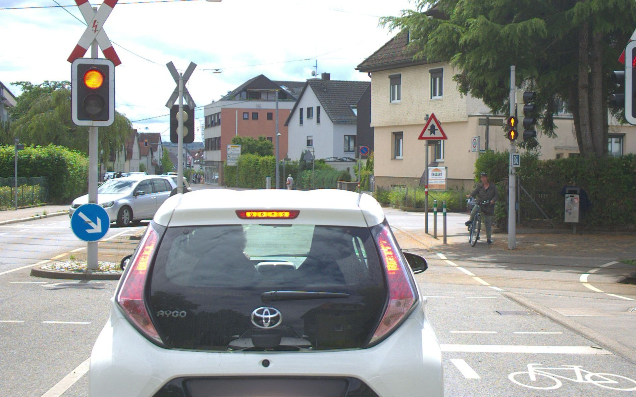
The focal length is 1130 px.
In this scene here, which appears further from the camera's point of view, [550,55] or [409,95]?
[409,95]

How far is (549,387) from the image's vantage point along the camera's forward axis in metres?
8.65

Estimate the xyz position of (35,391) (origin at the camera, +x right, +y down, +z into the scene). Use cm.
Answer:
(-200, 140, 812)

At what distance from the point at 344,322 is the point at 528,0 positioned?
69.7 feet

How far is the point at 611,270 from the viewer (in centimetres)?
2174

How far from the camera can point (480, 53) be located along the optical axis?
28.0m

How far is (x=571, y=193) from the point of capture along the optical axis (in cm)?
2789

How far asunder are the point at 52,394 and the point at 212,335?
10.9 ft

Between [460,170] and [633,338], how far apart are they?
4077 centimetres

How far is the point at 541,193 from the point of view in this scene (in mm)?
28586

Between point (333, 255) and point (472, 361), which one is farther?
point (472, 361)

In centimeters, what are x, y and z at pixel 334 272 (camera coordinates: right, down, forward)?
(8, 35, 515)

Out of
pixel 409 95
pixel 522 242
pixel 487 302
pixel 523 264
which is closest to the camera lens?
pixel 487 302

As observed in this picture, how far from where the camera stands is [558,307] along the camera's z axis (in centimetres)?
1437

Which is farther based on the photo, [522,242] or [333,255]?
[522,242]

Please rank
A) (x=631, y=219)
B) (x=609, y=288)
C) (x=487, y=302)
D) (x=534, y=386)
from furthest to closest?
(x=631, y=219) > (x=609, y=288) > (x=487, y=302) > (x=534, y=386)

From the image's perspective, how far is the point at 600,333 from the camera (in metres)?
11.8

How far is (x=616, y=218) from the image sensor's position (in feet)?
91.1

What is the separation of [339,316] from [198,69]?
2522 cm

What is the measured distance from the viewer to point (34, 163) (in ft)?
178

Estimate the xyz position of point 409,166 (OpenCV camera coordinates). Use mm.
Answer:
(4629, -1383, 56136)

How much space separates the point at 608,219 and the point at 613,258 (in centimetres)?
458

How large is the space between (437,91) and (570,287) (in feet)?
117
